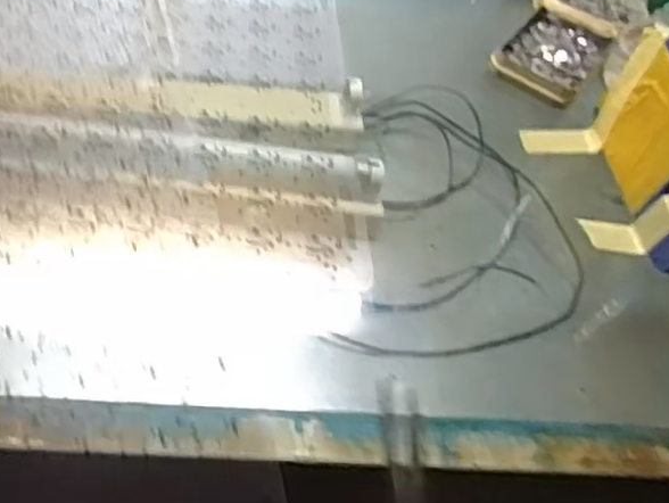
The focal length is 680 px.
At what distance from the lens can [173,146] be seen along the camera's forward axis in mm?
409

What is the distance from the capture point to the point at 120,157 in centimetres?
39.2

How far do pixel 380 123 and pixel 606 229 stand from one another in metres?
0.298

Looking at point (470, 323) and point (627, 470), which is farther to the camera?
point (470, 323)

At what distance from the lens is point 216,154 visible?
1.359 ft

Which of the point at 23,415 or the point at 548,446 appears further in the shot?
the point at 548,446

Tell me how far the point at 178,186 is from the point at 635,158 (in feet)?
0.921

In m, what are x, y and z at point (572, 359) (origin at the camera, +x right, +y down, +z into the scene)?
(0.169, 0.074, 0.592)

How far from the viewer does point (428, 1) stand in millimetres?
779

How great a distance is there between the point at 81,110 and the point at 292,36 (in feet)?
0.576

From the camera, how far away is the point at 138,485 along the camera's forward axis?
1.549 feet

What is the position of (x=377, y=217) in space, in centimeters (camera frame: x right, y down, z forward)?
(3.1, -3.1, 60.2)

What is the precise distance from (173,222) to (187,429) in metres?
0.113

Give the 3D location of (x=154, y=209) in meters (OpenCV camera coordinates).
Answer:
(-0.103, -0.023, 0.378)

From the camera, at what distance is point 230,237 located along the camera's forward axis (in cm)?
38.3

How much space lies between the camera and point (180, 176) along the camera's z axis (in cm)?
39.7

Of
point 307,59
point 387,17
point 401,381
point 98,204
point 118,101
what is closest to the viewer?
point 98,204

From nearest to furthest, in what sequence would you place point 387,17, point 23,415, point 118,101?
point 23,415, point 118,101, point 387,17

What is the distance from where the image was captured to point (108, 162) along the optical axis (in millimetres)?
389

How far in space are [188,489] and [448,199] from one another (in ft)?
1.156

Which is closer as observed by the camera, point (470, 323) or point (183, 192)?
point (183, 192)

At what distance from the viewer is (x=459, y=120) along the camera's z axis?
711 mm

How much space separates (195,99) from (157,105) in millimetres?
26
